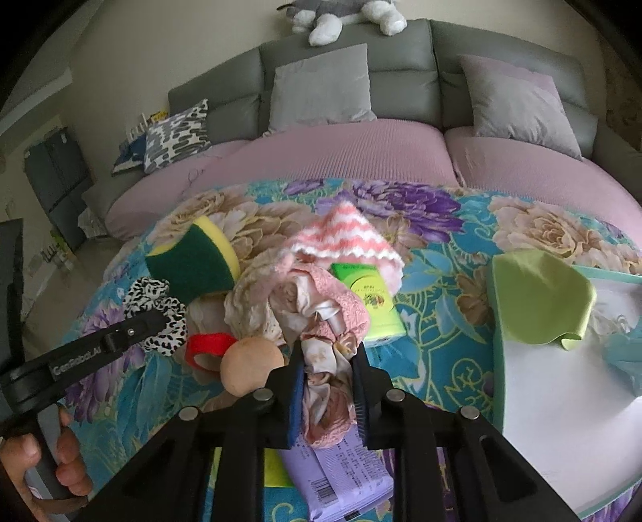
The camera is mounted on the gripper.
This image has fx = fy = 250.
[request] What is the depth value of the surface at 439,196?
[reply] Along the camera's viewing axis, the surface at 439,196 is 32.1cm out.
[request] Along the viewing direction, how far away is the surface at 449,372?
[reply] The surface at 449,372 sits 16.4cm from the camera.
[request] Tell me how far into the scene the surface at 502,408 sits, measured from the camera.
[reply] The surface at 502,408 has a depth from the camera of 11.3cm.
[request] Check whether the distance from the camera to the surface at 223,229 exceeds 20cm. (yes/no)
[reply] yes
[request] How far back from the lens is the surface at 234,188?
[reply] In this image, the depth of the surface at 234,188 is roughly 47.1cm.
